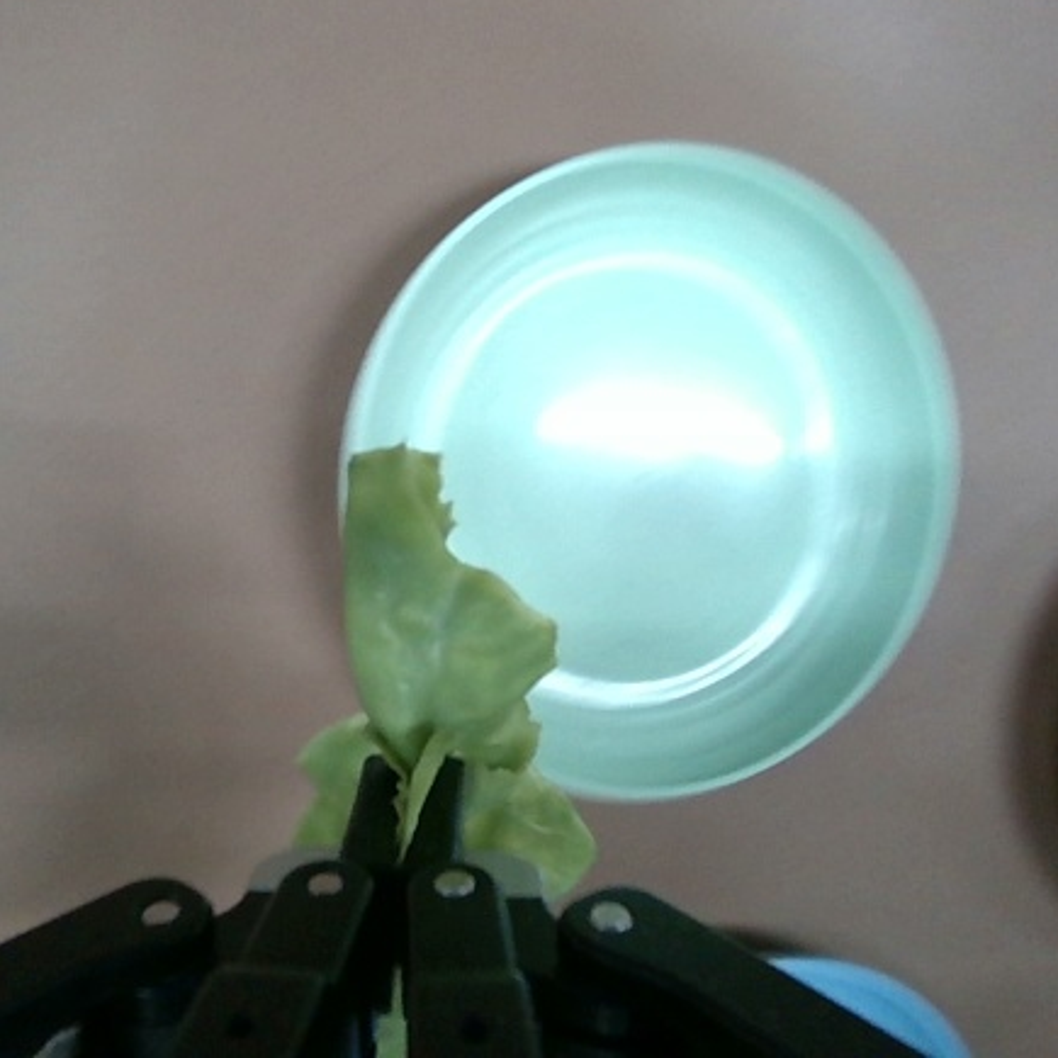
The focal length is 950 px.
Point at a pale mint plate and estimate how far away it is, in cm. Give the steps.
Location: (667, 363)
Endpoints: (514, 189), (844, 711)
Size in pixels = √((844 − 514)² + (711 − 189)²) = 618 px
Real size ≈ 19.5 cm
Distance = focal length × real size ÷ size in pixels = 950 × 19.5 ÷ 618 = 30.0 cm
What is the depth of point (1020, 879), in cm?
36.4
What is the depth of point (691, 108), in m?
0.303
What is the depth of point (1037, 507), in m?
0.350
